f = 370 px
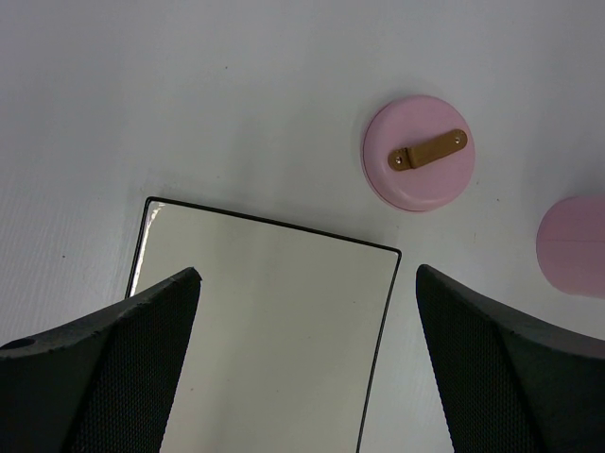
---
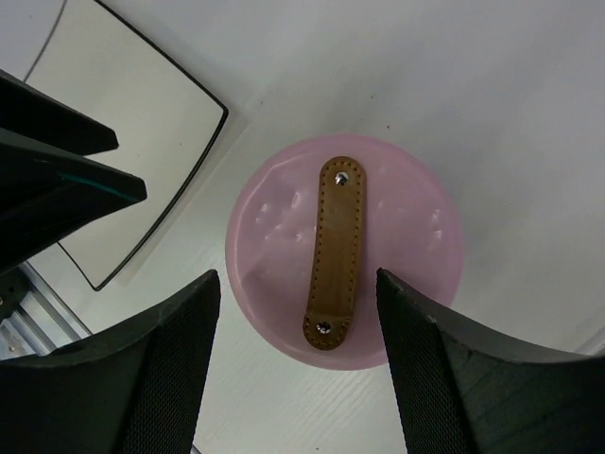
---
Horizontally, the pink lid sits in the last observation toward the right.
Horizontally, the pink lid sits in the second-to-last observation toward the right.
